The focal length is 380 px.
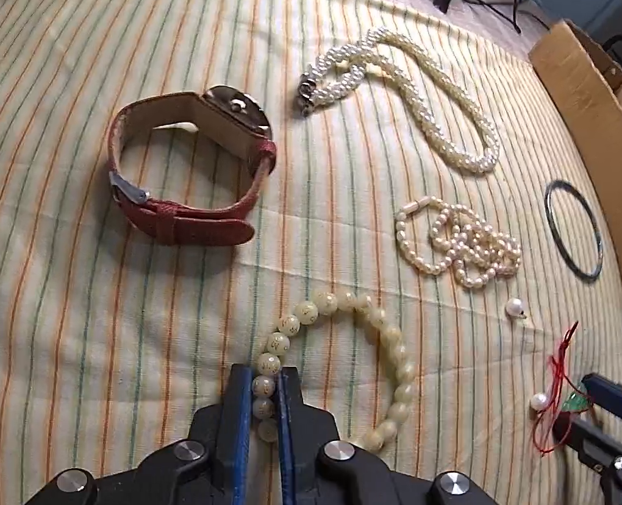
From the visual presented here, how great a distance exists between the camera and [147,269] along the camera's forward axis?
115mm

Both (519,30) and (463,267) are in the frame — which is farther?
(519,30)

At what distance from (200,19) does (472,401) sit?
8.79 inches

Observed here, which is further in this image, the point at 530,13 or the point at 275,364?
the point at 530,13

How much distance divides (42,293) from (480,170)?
206 millimetres

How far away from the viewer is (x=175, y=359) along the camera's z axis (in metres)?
0.108

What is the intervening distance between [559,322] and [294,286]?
0.153 m

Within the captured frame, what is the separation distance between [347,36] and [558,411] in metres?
0.238

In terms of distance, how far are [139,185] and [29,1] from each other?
0.163m

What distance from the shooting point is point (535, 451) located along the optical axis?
0.141m

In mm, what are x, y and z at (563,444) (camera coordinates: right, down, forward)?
(141, 97, 149)

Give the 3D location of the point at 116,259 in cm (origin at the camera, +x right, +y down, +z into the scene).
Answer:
(-6.4, 0.2, 11.2)

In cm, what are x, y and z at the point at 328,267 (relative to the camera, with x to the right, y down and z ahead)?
(0.7, 0.5, 13.7)

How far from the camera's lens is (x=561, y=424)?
149mm

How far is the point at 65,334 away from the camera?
0.098 meters

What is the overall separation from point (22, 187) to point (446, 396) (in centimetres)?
18.2

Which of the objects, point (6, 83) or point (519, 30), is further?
point (519, 30)

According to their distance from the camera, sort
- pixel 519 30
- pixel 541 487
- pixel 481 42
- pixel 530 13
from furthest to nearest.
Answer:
1. pixel 530 13
2. pixel 519 30
3. pixel 481 42
4. pixel 541 487

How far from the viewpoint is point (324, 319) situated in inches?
5.11

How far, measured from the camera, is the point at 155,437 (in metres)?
0.098

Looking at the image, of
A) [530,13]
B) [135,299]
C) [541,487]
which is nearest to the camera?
[135,299]

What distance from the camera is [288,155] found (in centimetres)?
14.9

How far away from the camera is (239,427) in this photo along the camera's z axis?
0.263ft
